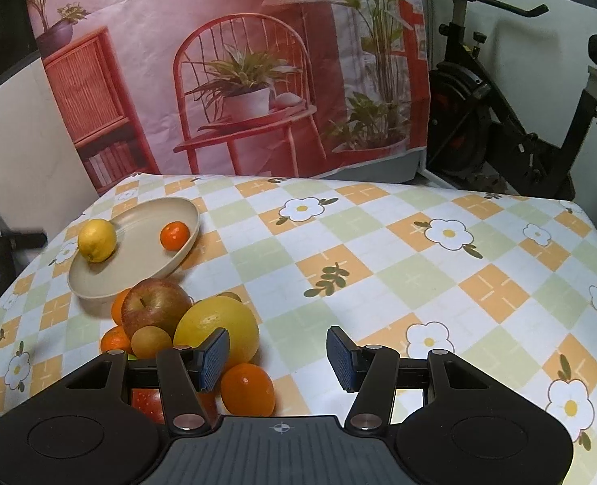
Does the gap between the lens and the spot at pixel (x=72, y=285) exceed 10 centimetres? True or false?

True

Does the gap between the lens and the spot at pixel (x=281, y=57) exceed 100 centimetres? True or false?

False

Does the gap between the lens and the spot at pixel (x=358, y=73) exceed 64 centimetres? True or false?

True

